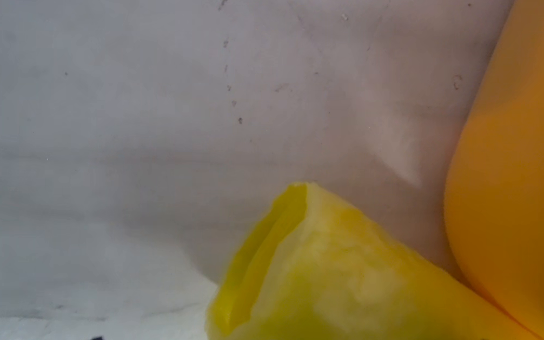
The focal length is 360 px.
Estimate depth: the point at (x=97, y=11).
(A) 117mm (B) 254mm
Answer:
(A)
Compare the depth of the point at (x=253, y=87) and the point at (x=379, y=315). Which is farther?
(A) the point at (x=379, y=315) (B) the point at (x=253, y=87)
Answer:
(B)
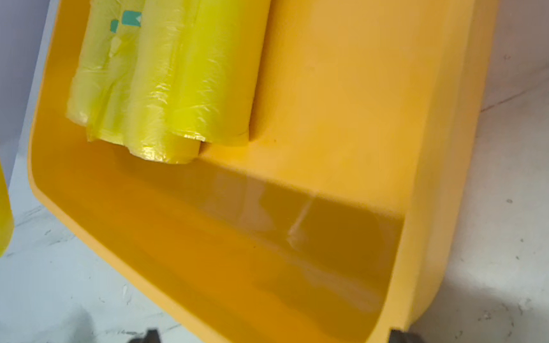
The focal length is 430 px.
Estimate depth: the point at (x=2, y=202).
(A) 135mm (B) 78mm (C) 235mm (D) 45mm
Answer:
(C)
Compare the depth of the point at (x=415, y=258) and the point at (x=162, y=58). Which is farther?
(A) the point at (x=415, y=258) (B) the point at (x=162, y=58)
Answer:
(B)
